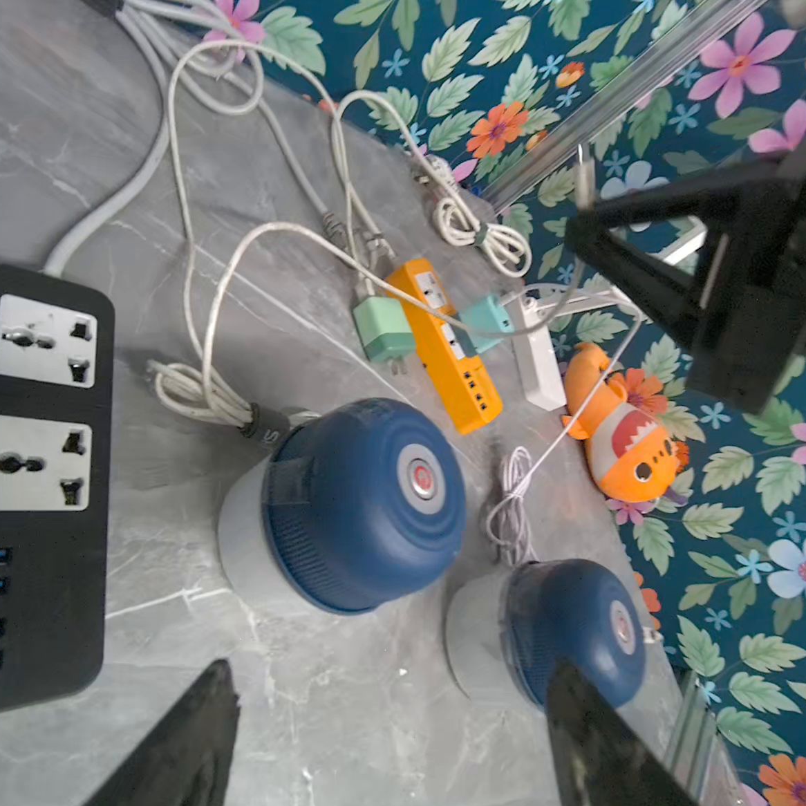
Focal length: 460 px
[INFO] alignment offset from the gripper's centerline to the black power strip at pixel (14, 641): Left by 129 mm and down by 44 mm
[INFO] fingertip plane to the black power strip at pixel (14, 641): 44 mm
